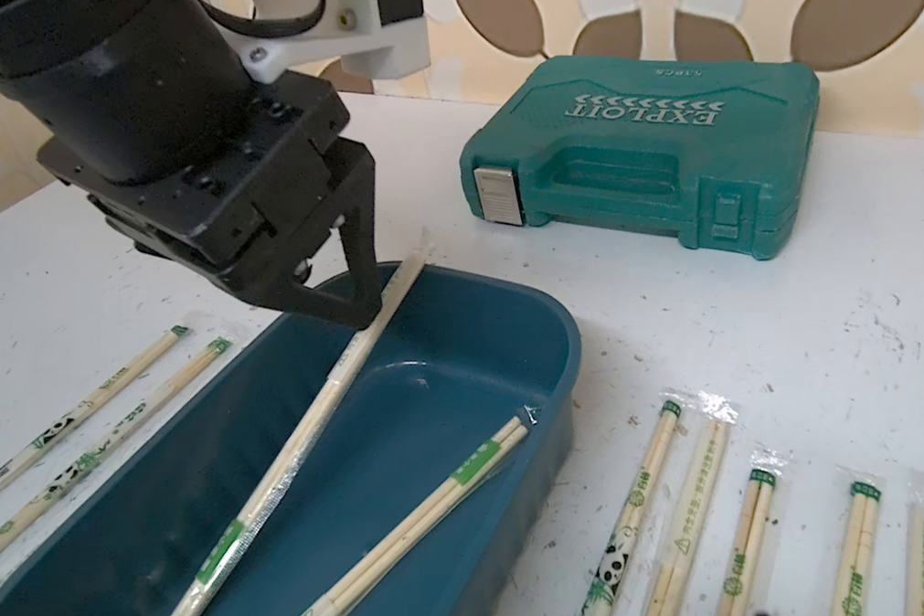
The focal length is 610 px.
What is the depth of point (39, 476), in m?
0.36
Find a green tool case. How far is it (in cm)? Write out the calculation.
Pixel: (629, 144)
Edges: (490, 121), (805, 165)
Apparent size = √((805 - 490)² + (165 - 121)²) = 318 px
Actual size ≈ 23.8 cm
Distance from the camera = focal length × actual size / apparent size = 610 × 23.8 / 318 = 45.7 cm
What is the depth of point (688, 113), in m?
0.46
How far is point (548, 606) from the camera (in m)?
0.27
